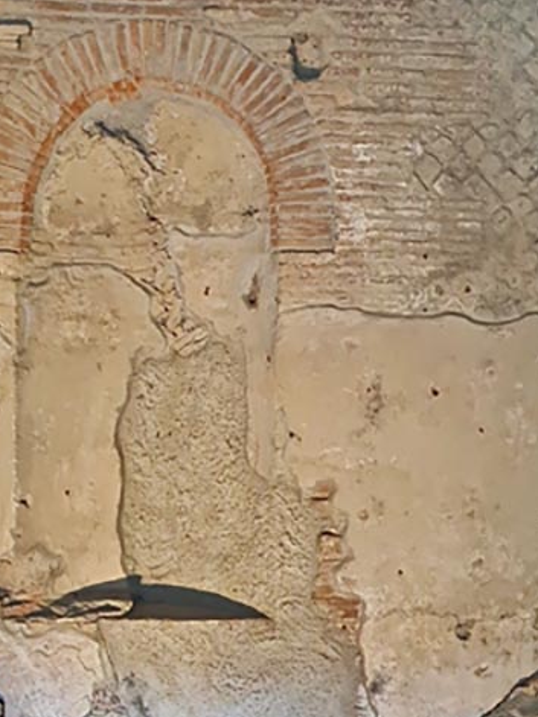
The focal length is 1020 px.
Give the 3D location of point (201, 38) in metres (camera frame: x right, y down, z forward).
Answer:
(-0.24, -1.17, 3.79)

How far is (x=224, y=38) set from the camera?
3792mm

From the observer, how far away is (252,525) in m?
3.88

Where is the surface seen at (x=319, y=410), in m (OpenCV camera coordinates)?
(0.19, 0.19, 3.77)

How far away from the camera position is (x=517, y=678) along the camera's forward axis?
3766 millimetres

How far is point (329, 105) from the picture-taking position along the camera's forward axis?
3.77 metres

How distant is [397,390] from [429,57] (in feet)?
4.05

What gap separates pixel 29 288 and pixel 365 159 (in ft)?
4.38

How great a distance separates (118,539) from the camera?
392 cm

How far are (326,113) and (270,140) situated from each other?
231 mm

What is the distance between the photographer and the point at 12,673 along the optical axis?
12.3 ft

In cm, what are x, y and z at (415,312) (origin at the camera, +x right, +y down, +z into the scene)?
(54, -17, 374)

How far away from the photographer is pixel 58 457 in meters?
3.92

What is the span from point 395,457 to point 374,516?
0.24m

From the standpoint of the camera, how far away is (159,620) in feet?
12.3

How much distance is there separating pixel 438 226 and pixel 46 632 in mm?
2056

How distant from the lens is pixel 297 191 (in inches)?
149

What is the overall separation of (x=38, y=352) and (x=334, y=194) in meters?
1.26
